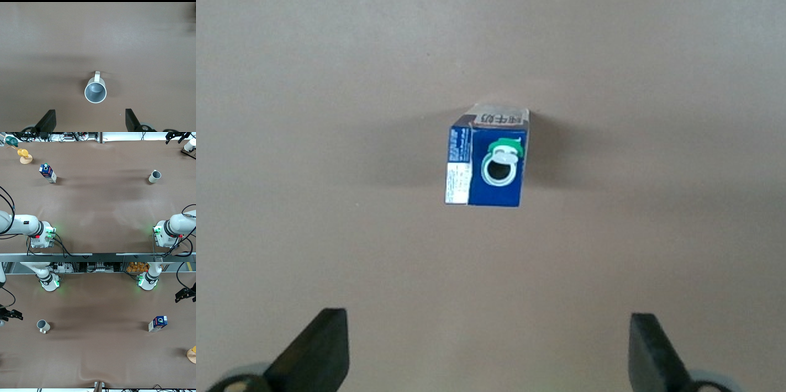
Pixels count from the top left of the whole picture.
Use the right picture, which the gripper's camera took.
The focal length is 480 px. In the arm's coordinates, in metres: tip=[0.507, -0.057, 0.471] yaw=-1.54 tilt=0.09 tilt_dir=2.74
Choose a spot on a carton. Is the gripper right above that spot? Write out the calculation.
Carton: at (486, 161)
Spot straight below the gripper: (520, 171)
Error right in the image: about -0.031 m
Error up in the image: about 0.012 m
Image right, in the arm's axes = (cos(yaw), sin(yaw)) = (cos(-1.54), sin(-1.54)) = (0.031, -1.000)
Image up, in the arm's axes = (-sin(yaw), cos(yaw)) = (1.000, 0.031)
Move = error right * image right + error up * image up = -0.031 * (0.031, -1.000) + 0.012 * (1.000, 0.031) = (0.011, 0.031) m
New position = tip + move = (0.507, -0.057) + (0.011, 0.031) = (0.518, -0.026) m
Distance to move = sqrt(0.011^2 + 0.031^2) = 0.033 m
Lined up (within 0.02 m)? 0.033 >= 0.02, so no
